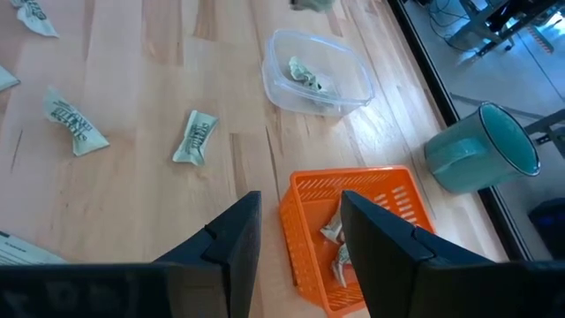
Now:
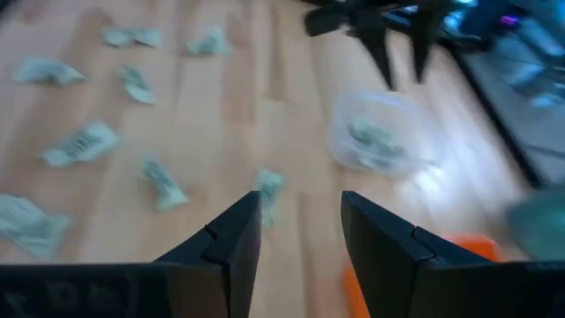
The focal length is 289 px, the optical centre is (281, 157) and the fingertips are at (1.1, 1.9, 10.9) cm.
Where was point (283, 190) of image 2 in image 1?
[215, 131]
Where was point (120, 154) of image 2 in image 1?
[20, 94]
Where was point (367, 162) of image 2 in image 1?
[301, 103]
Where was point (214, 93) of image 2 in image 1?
[134, 29]
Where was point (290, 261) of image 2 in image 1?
[225, 199]
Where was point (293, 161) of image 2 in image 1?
[225, 102]
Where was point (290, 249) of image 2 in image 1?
[223, 187]
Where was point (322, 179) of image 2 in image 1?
[256, 119]
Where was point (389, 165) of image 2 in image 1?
[323, 105]
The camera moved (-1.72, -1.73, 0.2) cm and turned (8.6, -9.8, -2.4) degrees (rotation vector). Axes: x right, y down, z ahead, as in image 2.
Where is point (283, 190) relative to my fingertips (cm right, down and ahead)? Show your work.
Match in image 1: (215, 131)
Lens distortion: small
Corrected for the turn = (215, 131) rotated by (-8.6, 9.8, 2.4) degrees = (266, 173)
Parallax in x = 266 − 283 = -17 px
Pixels from centre = 266 − 281 = -15 px
Depth = (focal length × move right − pixels from centre × move ahead) / parallax = (289 × (-1.72) − (-15) × 0.2) / (-17) = (-497.08 − (-3)) / (-17) = -494.08 / (-17) = 29.1 cm
Right of the camera = (x − centre x) × depth / focal length = (283 − 281) × 29.1 / 289 = 0.2 cm
Down from the camera = (y − centre y) × depth / focal length = (190 − 157) × 29.1 / 289 = 3.3 cm
Offset = (right, down, depth) − fingertips = (0.2, 3.3, 29.1) − (1.1, 1.9, 10.9) = (-0.9, 1.4, 18.2) cm
Would closing now pinch that exact spot? no
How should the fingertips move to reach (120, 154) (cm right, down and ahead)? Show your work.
Match in image 1: (20, 94)
Lens distortion: small
Corrected for the turn = (20, 94) rotated by (-8.6, 9.8, 2.4) degrees = (104, 135)
Parallax in y = 135 − 154 = -19 px
Pixels from centre = 135 − 157 = -22 px
Depth = (focal length × move down − pixels from centre × move ahead) / parallax = (289 × (-1.73) − (-22) × 0.2) / (-19) = (-499.97 − (-4.4)) / (-19) = -495.57 / (-19) = 26.1 cm
Right of the camera ≈ -14.7 cm
Down from the camera ≈ -0.3 cm
Offset = (right, down, depth) − fingertips = (-14.7, -0.3, 26.1) − (1.1, 1.9, 10.9) = (-15.8, -2.2, 15.2) cm
Would closing now pinch that exact spot? no
